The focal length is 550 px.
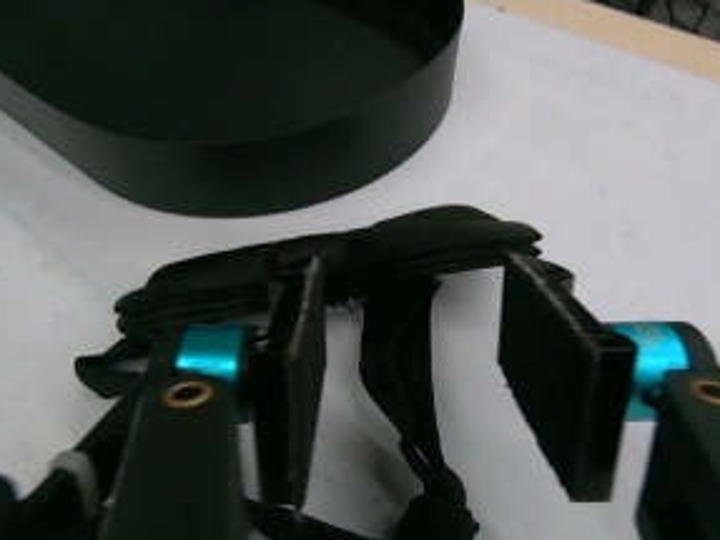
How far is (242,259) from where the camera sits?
12.1 cm

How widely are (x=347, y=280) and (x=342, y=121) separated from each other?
0.05 meters

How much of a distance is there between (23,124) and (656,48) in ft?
0.87

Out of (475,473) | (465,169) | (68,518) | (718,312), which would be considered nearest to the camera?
(68,518)

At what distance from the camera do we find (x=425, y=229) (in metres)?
0.13

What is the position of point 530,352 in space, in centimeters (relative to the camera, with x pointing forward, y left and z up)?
(8.5, -2.7, -1.3)

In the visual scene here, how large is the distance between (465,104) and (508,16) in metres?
0.07

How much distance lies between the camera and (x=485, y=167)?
182mm

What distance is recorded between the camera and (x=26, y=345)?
144 millimetres

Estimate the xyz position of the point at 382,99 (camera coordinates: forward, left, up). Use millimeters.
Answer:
(155, -6, 48)

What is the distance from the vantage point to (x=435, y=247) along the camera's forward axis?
4.87 inches

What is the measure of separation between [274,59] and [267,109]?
0.03m

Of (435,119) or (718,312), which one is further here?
(435,119)

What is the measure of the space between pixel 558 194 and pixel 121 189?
0.14 metres

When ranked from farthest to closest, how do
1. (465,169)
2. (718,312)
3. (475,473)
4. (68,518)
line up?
(465,169), (718,312), (475,473), (68,518)

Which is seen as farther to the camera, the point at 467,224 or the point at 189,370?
the point at 467,224

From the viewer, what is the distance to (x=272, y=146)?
0.15 meters

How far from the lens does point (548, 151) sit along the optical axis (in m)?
0.19

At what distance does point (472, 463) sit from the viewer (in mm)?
122

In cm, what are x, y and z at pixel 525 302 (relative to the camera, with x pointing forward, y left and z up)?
(8.7, -2.6, -0.5)

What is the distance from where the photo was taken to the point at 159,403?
2.40 inches

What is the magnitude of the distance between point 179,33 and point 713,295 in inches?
8.90

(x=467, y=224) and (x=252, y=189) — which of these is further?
(x=252, y=189)
